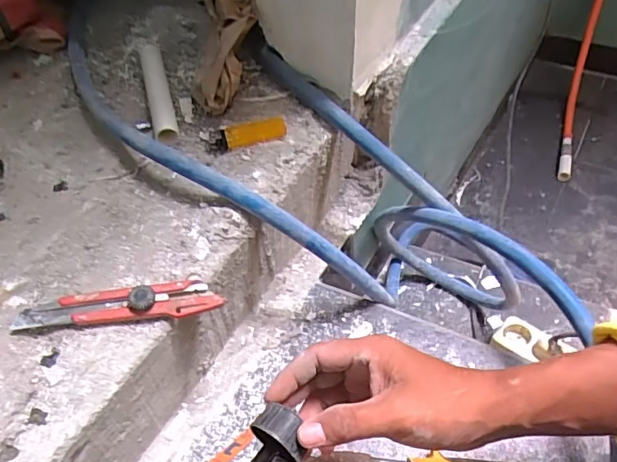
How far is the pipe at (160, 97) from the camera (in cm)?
59.1
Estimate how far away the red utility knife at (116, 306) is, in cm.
43.8
